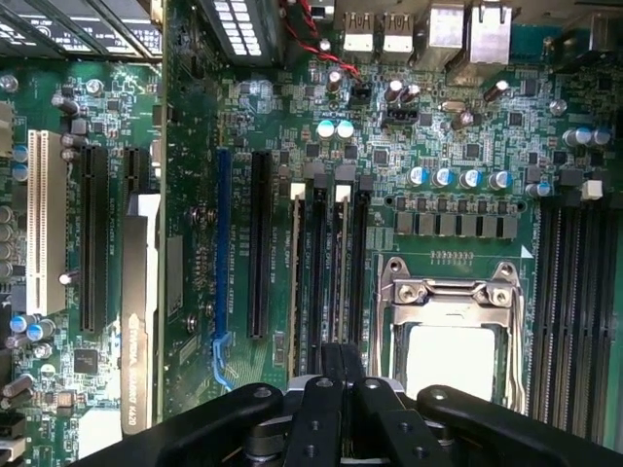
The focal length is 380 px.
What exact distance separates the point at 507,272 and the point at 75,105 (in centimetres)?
23.0

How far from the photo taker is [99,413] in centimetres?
18.8

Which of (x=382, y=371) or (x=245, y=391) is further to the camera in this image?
(x=382, y=371)

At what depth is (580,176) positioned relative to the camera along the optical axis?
0.613 feet

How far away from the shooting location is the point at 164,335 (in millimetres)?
123

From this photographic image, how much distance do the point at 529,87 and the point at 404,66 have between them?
2.49 inches

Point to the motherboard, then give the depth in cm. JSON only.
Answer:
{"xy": [467, 127], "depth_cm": 18.9}

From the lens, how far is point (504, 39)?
0.522 ft

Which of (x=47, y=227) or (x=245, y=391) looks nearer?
(x=245, y=391)

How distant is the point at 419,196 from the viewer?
7.49 inches

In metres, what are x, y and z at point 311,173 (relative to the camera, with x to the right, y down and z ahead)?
(0.001, -0.032, 0.189)

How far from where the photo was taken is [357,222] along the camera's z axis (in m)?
0.188

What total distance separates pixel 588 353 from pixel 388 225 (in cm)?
12.2

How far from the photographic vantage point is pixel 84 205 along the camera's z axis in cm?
18.1

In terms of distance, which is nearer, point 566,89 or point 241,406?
point 241,406

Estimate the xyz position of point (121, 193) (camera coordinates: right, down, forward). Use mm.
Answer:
(-94, -22, 190)

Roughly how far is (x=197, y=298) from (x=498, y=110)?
169 millimetres

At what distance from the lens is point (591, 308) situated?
0.630 ft
